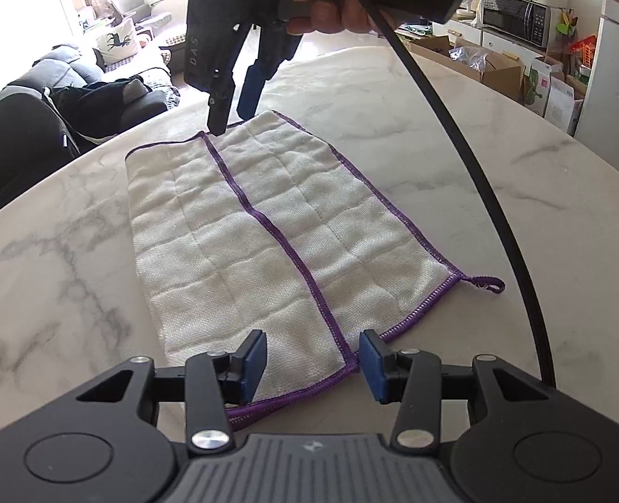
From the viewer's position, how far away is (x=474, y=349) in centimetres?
17.0

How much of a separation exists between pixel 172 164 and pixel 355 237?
211mm

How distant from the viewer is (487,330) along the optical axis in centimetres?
17.5

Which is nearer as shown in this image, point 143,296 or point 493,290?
point 493,290

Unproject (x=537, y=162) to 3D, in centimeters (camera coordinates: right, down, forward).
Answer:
(20.7, -8.2, 26.1)

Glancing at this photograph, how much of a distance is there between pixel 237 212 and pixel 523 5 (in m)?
2.04

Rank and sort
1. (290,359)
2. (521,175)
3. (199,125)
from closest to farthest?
(290,359) → (521,175) → (199,125)

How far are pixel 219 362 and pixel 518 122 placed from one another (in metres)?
0.37

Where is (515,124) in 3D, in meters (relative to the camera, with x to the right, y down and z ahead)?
(0.217, -0.135, 0.304)

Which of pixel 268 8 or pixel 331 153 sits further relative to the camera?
pixel 331 153

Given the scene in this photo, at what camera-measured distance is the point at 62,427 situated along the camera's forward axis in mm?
52

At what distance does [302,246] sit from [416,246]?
0.07 meters

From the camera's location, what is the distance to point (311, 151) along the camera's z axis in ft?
0.98

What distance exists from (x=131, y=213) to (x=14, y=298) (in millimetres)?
155

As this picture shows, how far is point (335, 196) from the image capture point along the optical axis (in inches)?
10.13

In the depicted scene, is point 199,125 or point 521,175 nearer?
point 521,175

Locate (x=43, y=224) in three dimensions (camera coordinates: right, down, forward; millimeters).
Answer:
(-306, -32, 315)

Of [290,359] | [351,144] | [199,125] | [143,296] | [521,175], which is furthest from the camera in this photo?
[199,125]

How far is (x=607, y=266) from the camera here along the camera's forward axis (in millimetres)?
182

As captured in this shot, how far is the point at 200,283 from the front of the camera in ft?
0.73

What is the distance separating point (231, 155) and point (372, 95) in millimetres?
177

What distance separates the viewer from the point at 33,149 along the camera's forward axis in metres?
0.78

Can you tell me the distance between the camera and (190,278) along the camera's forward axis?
0.744 ft
